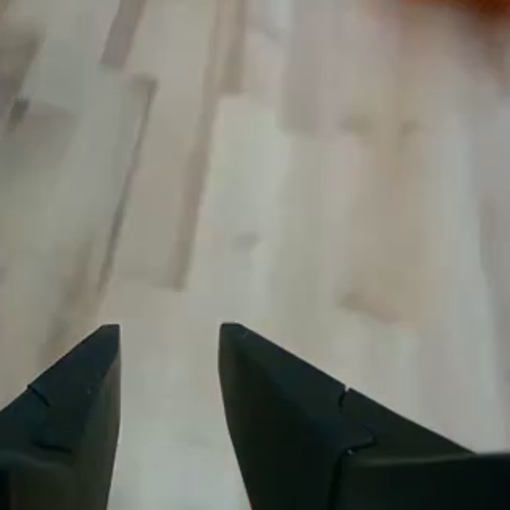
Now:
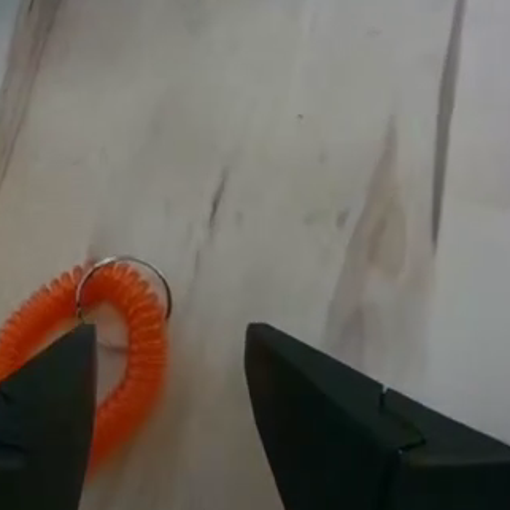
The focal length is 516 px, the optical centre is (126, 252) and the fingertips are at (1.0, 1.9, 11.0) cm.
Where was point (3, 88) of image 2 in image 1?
out of view
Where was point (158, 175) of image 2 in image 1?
out of view
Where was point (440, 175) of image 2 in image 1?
[108, 265]
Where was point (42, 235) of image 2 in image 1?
out of view
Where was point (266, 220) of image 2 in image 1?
[25, 280]
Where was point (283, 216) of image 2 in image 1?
[34, 279]
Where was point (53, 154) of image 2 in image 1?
out of view
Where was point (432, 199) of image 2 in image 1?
[102, 276]
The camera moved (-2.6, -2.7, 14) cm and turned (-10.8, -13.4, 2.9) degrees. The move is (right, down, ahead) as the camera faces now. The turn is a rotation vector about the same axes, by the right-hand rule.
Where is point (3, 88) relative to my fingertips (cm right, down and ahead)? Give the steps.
Same point in image 1: out of view, so can't triangulate
Estimated depth ~ 16.3 cm
Right of the camera = (x - centre x) * depth / focal length = (3 - 126) * 16.3 / 516 = -3.9 cm
Down from the camera = (y - centre y) * depth / focal length = (88 - 252) * 16.3 / 516 = -5.2 cm
From the fingertips = (right, down, depth) - fingertips = (-3.9, -5.2, 16.3) - (1.0, 1.9, 11.0) = (-4.9, -7.1, 5.3) cm
Between the fingers? no
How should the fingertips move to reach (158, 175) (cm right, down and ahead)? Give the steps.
Same point in image 1: out of view, so can't triangulate
Estimated depth ~ 14.5 cm
Right of the camera = (x - centre x) * depth / focal length = (158 - 126) * 14.5 / 516 = 0.9 cm
Down from the camera = (y - centre y) * depth / focal length = (175 - 252) * 14.5 / 516 = -2.2 cm
From the fingertips = (right, down, depth) - fingertips = (0.9, -2.2, 14.5) - (1.0, 1.9, 11.0) = (-0.1, -4.1, 3.5) cm
Between the fingers? no
